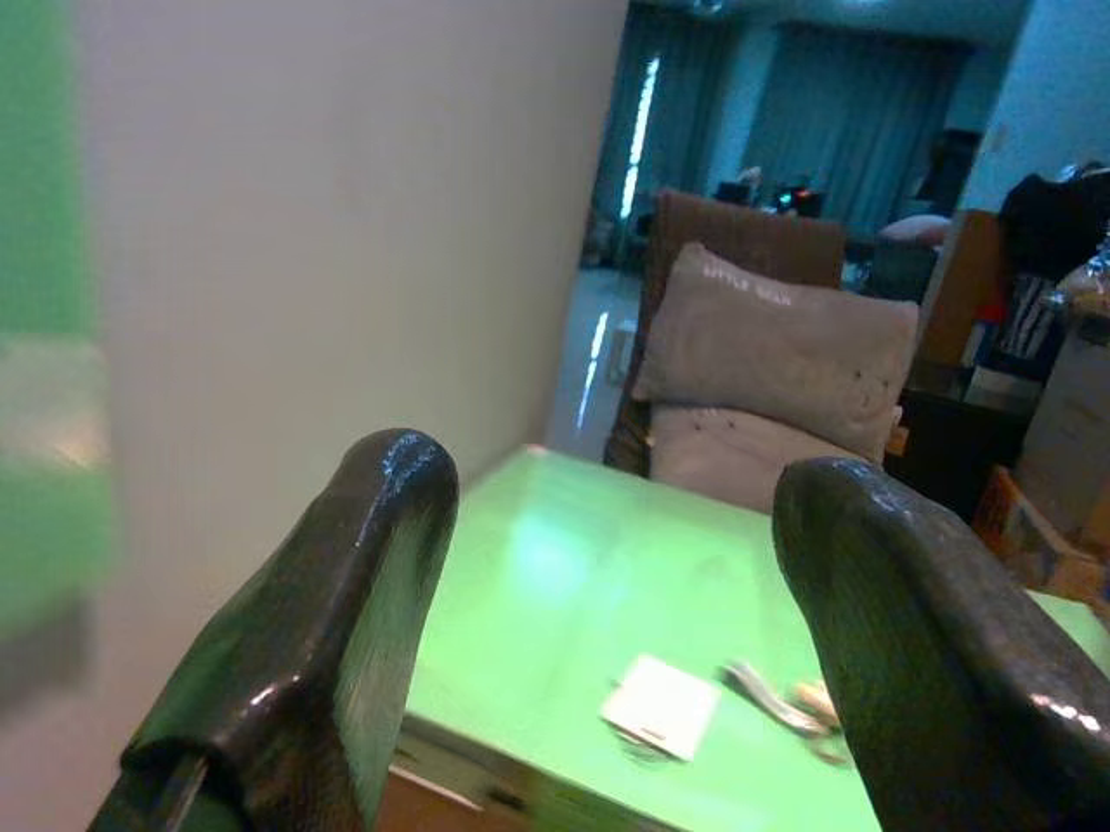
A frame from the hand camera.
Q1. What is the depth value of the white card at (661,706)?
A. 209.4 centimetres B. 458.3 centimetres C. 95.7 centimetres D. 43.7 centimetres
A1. D. 43.7 centimetres

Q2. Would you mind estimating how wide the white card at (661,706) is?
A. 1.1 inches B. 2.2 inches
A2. B. 2.2 inches

